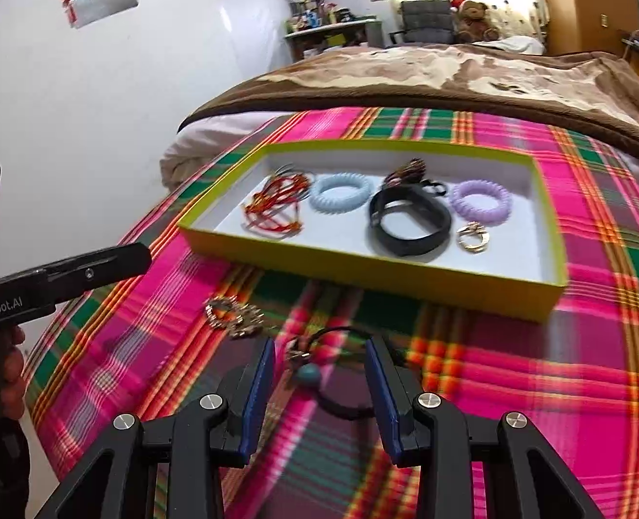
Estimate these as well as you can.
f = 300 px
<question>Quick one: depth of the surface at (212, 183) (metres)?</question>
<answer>Approx. 0.351 m</answer>
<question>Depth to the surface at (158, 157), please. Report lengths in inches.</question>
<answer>Approx. 53.1 in</answer>
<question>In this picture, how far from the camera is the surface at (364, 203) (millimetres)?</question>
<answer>Approx. 243 mm</answer>
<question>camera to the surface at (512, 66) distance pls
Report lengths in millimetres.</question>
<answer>Approx. 875 mm</answer>
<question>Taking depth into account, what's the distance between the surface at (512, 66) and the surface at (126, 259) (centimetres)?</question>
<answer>Approx. 145.0 cm</answer>
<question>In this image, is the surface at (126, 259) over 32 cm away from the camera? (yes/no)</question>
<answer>No</answer>
